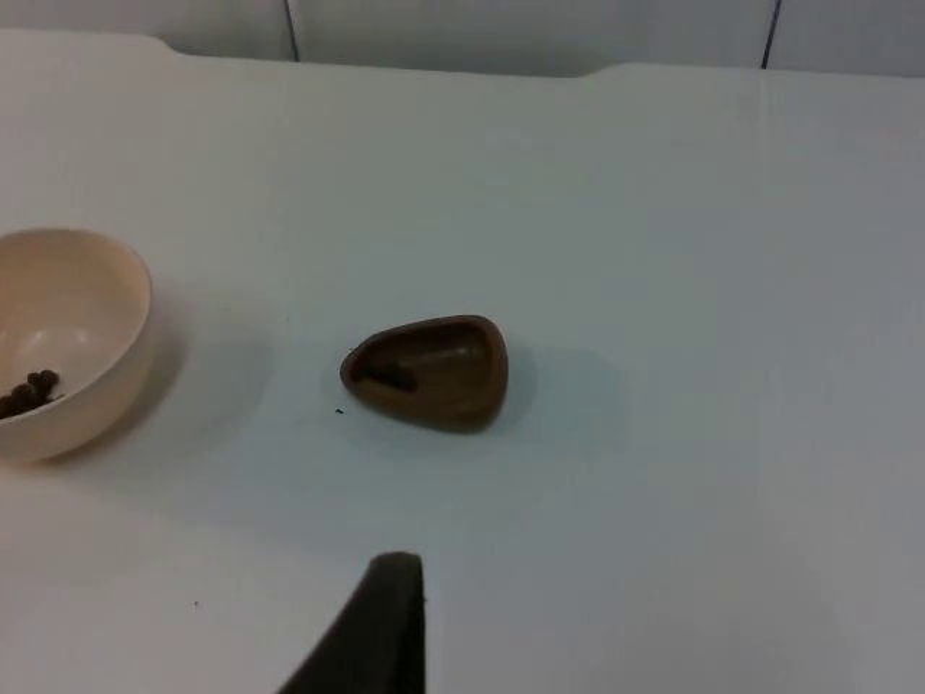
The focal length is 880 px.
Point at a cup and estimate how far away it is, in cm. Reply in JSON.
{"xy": [429, 373], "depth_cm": 50.1}
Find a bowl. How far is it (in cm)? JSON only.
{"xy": [96, 311], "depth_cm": 53.9}
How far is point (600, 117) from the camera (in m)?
0.681
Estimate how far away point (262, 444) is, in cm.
48.7
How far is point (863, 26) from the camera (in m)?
0.668
